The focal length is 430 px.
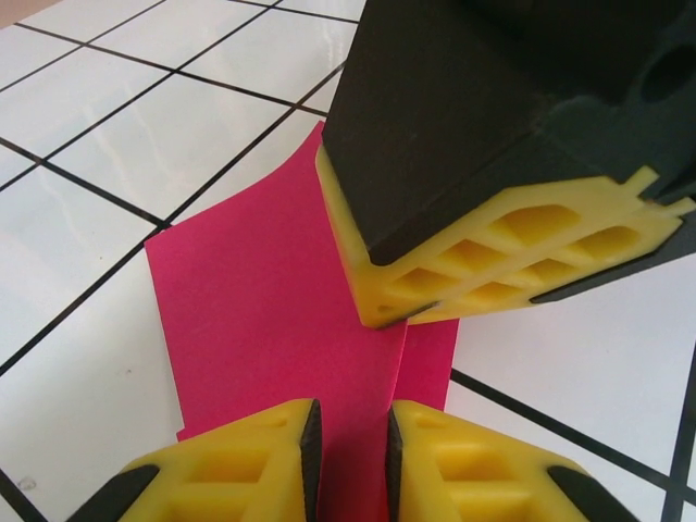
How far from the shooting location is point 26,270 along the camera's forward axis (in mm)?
182

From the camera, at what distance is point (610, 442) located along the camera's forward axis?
11.9 centimetres

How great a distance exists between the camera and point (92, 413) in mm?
140

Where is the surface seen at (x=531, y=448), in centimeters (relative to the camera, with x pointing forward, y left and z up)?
(7.0, -3.0, -3.0)

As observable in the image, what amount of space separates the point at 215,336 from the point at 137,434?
0.124ft

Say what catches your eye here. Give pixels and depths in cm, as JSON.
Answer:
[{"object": "paper", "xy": [261, 303], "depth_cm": 14.9}]

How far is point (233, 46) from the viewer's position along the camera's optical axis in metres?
0.291

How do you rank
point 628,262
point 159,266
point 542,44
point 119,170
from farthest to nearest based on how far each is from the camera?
point 119,170, point 159,266, point 628,262, point 542,44

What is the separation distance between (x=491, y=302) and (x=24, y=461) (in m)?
0.147

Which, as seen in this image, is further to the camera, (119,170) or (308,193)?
(119,170)

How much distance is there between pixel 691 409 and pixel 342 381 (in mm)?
101

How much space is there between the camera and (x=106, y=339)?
6.18 inches

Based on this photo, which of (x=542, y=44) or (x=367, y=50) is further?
(x=367, y=50)

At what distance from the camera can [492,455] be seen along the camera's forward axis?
0.071m

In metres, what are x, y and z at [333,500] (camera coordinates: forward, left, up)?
(0.098, 0.003, -0.054)

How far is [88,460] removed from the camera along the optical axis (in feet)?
0.429

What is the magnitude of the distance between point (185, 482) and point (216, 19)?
0.346 m

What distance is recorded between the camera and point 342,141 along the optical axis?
8.0 cm
